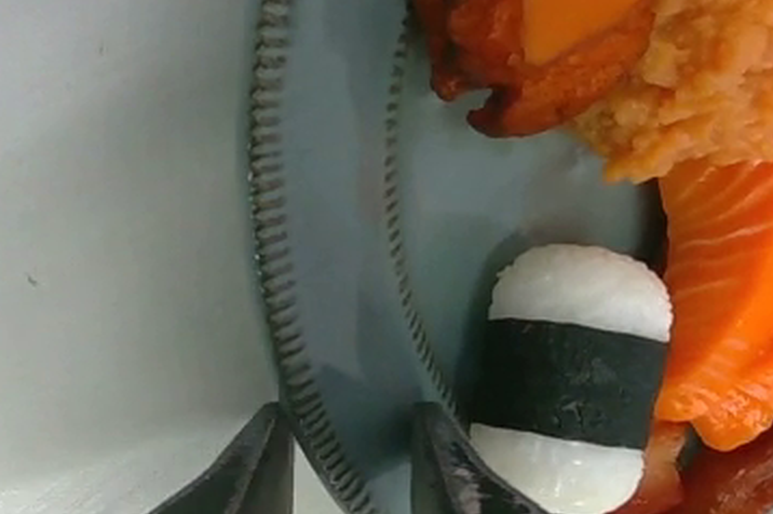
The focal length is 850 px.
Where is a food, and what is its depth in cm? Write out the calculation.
Position in the image: (575, 346)
Edges: (482, 363), (654, 395)
Size in the image = √((654 - 482)² + (395 - 363)²) = 175 px
Physical size ≈ 3.0 cm
Distance = focal length · physical size / size in the image = 850 · 3.0 / 175 = 14.6 cm
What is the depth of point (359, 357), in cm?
13.8
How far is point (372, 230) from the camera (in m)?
0.135
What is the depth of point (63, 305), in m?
0.127
